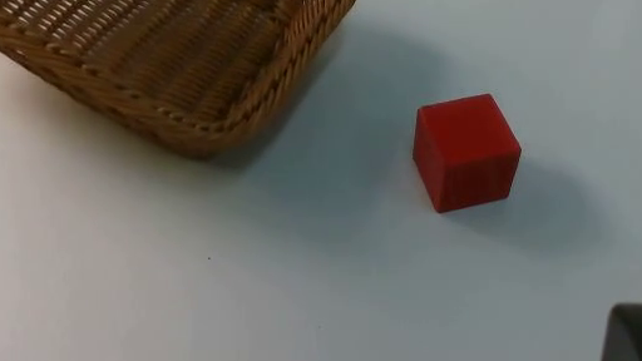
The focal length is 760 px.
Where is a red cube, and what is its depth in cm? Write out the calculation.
Pixel: (467, 151)
Edges: (455, 100), (478, 203)
Span in pixels = sqrt((478 - 455)^2 + (203 - 100)^2) = 106 px
Physical span: about 6.7 cm
Depth = focal length * physical span / span in pixels = 760 * 6.7 / 106 = 48.0 cm
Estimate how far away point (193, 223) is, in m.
0.47
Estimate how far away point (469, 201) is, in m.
0.48
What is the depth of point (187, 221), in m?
0.47
